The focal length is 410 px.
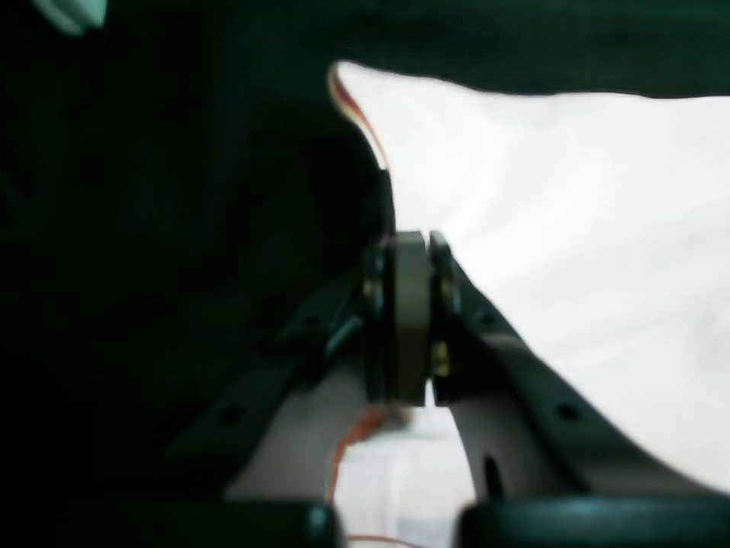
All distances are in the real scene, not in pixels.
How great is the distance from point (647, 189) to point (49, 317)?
10.87 inches

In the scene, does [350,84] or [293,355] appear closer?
[293,355]

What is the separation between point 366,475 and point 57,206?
0.190 m

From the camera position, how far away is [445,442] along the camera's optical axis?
0.166 metres

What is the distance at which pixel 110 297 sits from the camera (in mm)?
198

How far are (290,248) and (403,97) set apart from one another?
9.2 centimetres

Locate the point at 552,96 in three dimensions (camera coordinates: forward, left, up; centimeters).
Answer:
(19.4, -9.1, 8.7)

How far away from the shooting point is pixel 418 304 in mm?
97

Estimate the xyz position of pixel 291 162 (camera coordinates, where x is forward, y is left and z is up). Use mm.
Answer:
(201, 34, 53)

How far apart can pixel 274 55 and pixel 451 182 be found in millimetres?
112

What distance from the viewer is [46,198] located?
21.2 centimetres

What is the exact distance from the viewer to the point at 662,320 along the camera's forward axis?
0.167 metres

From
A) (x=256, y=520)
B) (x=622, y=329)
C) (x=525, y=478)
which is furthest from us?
(x=622, y=329)

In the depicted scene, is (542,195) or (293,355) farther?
(542,195)

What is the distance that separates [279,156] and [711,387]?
21.8cm

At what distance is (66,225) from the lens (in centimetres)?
20.8

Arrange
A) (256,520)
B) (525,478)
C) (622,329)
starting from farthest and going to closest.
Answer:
(622,329) → (525,478) → (256,520)

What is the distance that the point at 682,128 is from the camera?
0.589ft

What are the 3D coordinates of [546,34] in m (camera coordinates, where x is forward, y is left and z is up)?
(0.200, -0.091, 0.120)

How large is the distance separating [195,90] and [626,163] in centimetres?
20.9

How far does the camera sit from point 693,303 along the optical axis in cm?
16.7

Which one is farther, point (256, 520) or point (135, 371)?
point (135, 371)

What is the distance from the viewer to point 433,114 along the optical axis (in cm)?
19.8
